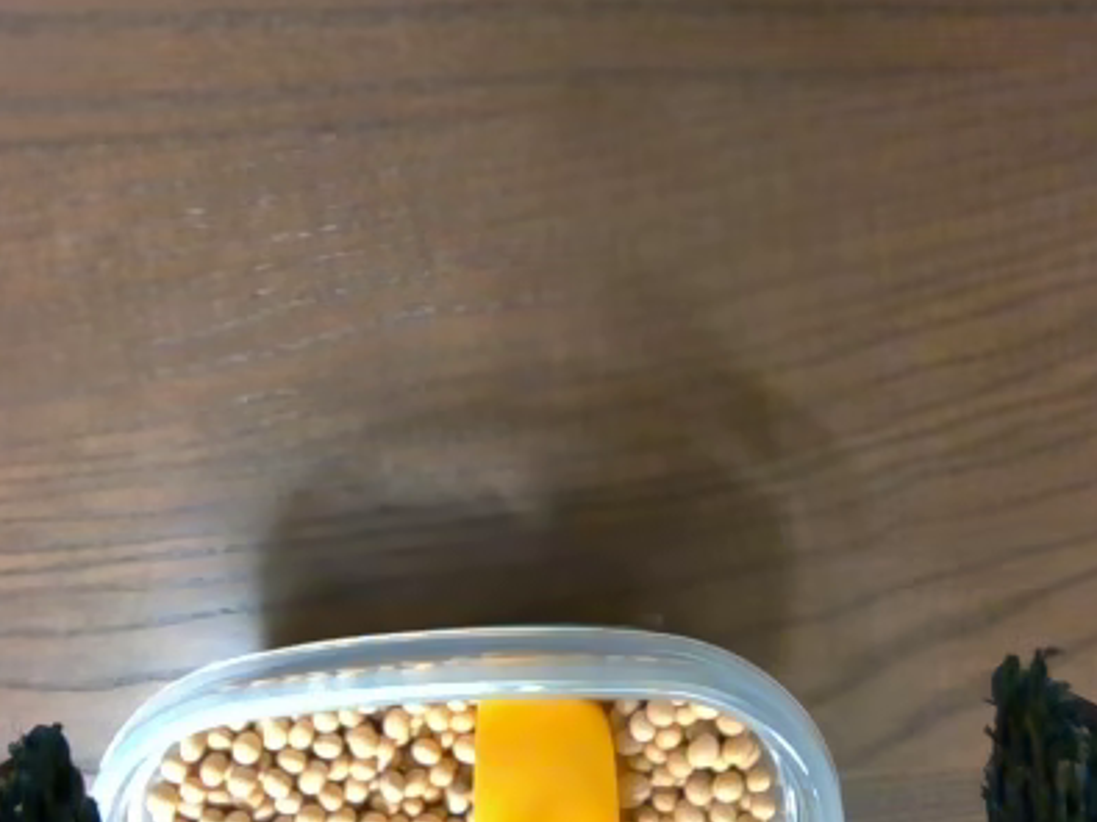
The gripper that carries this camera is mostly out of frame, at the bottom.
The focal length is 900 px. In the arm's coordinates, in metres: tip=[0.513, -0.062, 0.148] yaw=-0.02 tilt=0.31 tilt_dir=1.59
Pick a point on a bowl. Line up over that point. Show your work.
Bowl: pixel (584, 662)
Spot straight below the gripper: (514, 524)
Error right in the image ≈ 0.015 m
Error up in the image ≈ -0.016 m
Image right, in the arm's axes = (cos(yaw), sin(yaw)) = (cos(-0.02), sin(-0.02)) = (1.000, -0.020)
Image up, in the arm's axes = (-sin(yaw), cos(yaw)) = (0.020, 1.000)
Move = error right * image right + error up * image up = 0.015 * (1.000, -0.020) + (-0.016) * (0.020, 1.000) = (0.015, -0.016) m
Target = tip + move = (0.513, -0.062) + (0.015, -0.016) = (0.528, -0.078) m
Distance to move = sqrt(0.015^2 + (-0.016)^2) = 0.022 m
Already lined up (within 0.02 m)? 0.022 >= 0.02, so no
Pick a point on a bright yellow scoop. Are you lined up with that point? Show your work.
Bright yellow scoop: pixel (548, 773)
Spot straight below the gripper: (514, 524)
Error right in the image ≈ 0.008 m
Error up in the image ≈ -0.041 m
Image right, in the arm's axes = (cos(yaw), sin(yaw)) = (cos(-0.02), sin(-0.02)) = (1.000, -0.020)
Image up, in the arm's axes = (-sin(yaw), cos(yaw)) = (0.020, 1.000)
Move = error right * image right + error up * image up = 0.008 * (1.000, -0.020) + (-0.041) * (0.020, 1.000) = (0.007, -0.041) m
Target = tip + move = (0.513, -0.062) + (0.007, -0.041) = (0.520, -0.103) m
Distance to move = sqrt(0.007^2 + (-0.041)^2) = 0.042 m
Lined up (within 0.02 m)? 0.042 >= 0.02, so no
